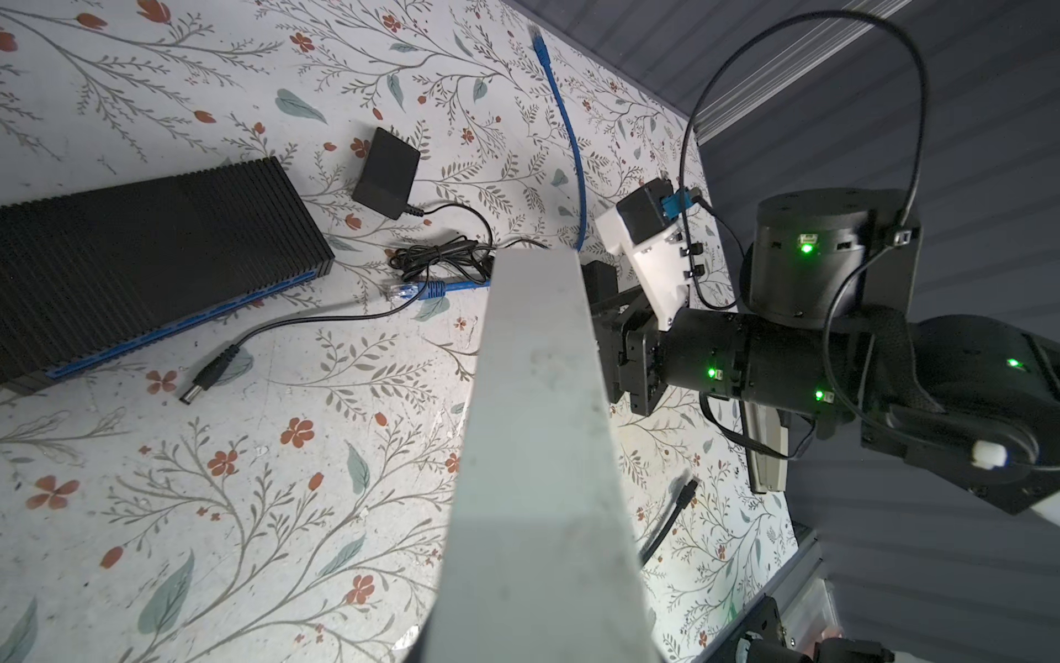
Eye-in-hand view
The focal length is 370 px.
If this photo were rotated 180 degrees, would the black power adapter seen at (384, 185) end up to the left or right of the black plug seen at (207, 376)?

left

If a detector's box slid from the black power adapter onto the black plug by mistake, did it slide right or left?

left

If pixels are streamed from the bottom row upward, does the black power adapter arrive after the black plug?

yes

